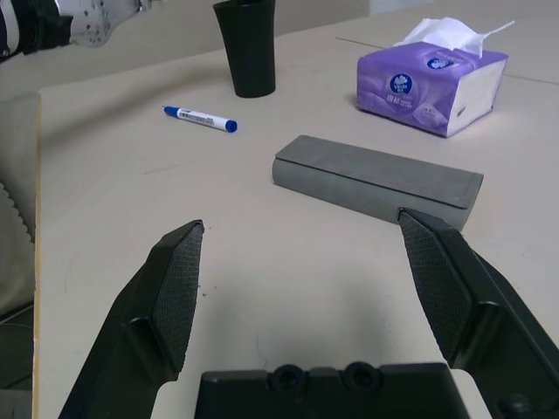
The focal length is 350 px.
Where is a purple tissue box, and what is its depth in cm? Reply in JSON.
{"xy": [430, 87], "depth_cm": 33.0}
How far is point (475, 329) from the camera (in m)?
0.080
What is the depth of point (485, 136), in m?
0.340
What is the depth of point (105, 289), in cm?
22.5
